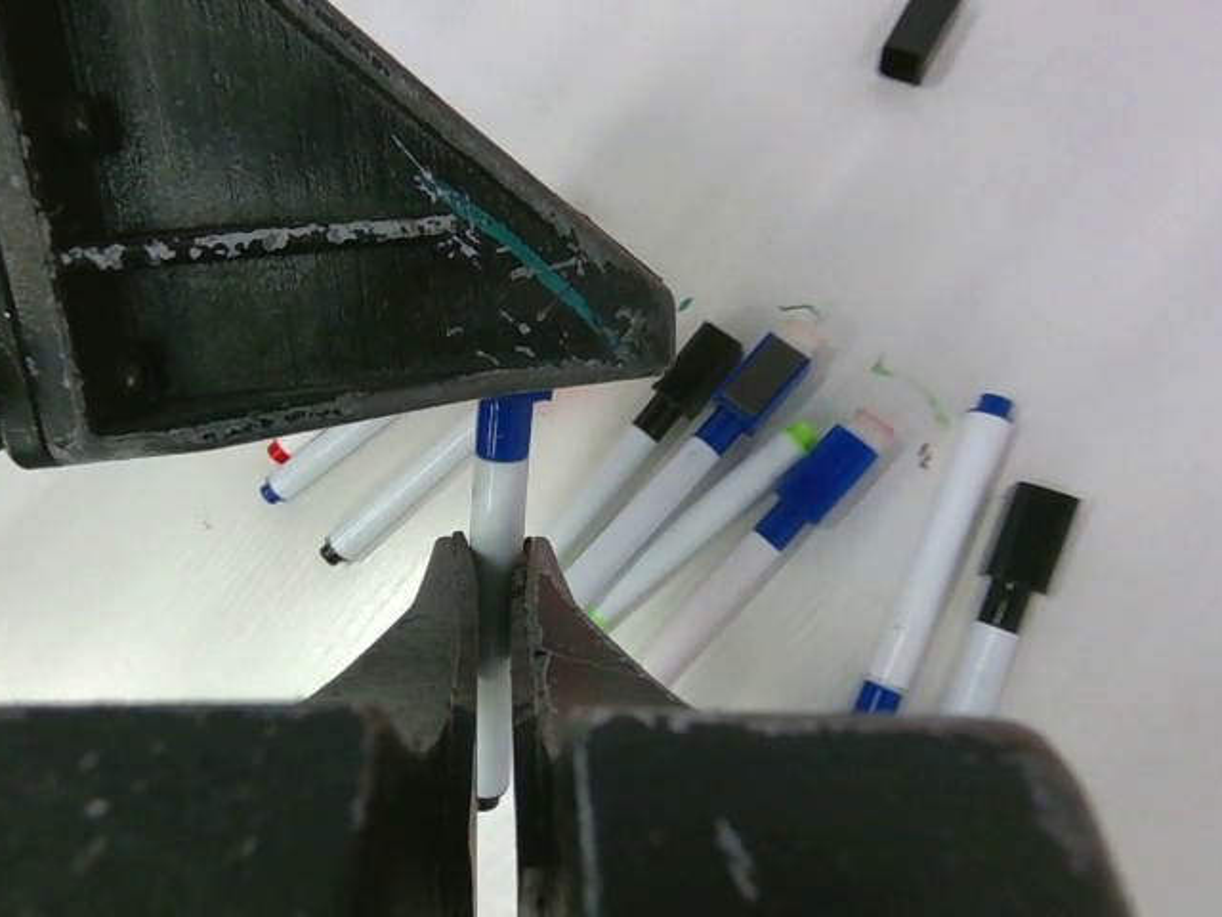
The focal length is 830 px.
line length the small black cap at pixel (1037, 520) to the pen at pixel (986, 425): 0.025 m
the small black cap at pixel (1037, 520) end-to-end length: 0.022 m
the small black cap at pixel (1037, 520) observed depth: 0.183 m
